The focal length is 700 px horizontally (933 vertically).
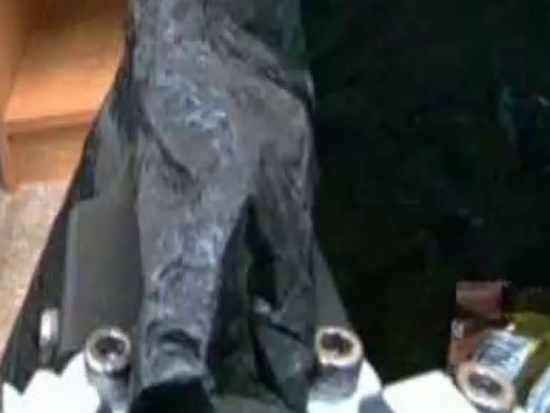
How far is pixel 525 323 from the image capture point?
248mm

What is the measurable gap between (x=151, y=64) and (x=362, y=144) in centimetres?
11.8

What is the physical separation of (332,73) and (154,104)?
10.2cm

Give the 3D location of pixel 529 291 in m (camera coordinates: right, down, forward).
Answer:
(0.080, 0.020, 0.250)

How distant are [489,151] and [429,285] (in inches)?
1.50

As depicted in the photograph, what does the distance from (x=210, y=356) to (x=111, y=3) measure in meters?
0.878

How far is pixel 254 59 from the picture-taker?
0.116m

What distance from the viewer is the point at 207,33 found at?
4.52 inches

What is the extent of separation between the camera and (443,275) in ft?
0.808

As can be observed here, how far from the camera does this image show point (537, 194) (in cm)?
23.8

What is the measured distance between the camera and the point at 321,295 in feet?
0.354

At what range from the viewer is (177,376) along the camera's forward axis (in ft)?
0.275

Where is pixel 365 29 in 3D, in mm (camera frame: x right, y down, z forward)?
(23, -36, 200)

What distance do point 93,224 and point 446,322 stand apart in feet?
0.540

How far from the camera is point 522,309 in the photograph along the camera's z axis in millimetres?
250

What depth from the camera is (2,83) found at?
720 mm

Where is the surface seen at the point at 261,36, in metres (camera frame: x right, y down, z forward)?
(-0.003, -0.021, 0.119)
